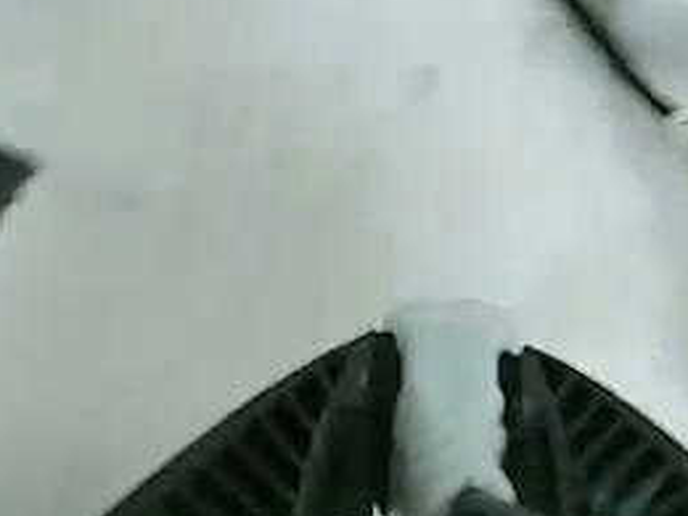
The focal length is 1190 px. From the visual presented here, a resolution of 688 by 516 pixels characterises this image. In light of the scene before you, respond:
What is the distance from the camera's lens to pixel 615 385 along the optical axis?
0.639 feet

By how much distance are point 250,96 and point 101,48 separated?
0.089 feet

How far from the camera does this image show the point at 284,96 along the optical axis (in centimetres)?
21.2

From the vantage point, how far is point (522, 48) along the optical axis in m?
0.21

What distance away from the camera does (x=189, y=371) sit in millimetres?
200

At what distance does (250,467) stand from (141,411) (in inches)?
3.53

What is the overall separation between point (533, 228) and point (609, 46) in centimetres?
3.7

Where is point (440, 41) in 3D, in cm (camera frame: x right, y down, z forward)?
(1.7, -3.9, 21.4)

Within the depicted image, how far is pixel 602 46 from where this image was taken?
0.21 meters

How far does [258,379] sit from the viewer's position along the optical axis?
0.20m

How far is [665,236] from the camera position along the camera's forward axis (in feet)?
0.66

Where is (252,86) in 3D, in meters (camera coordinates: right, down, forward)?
(-0.016, -0.030, 0.213)

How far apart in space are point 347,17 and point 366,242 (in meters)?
0.04

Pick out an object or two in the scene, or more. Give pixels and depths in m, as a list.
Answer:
- small white plug [443, 451]: 0.120 m

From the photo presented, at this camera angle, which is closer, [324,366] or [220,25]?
[324,366]

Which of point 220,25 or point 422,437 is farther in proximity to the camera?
point 220,25

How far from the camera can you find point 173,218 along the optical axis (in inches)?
8.16
